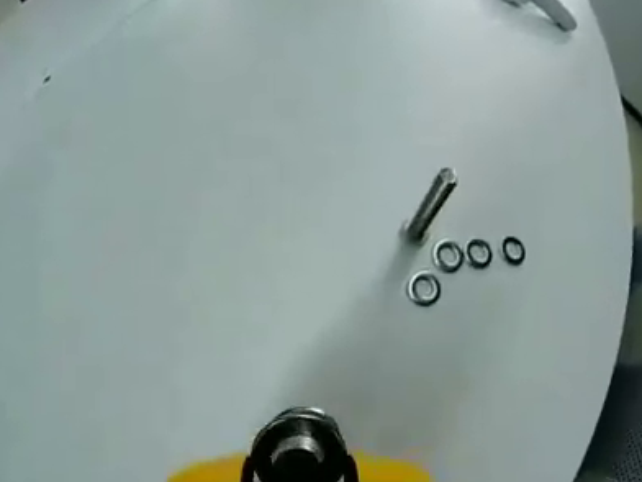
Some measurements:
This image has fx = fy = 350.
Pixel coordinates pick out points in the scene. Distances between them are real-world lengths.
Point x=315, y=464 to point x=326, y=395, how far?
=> 0.055 metres.
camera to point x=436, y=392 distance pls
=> 0.163 metres.
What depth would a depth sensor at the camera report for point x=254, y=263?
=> 0.187 metres.
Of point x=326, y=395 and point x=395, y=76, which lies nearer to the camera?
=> Point x=326, y=395.
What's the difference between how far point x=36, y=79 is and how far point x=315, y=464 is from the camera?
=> 0.169 metres.
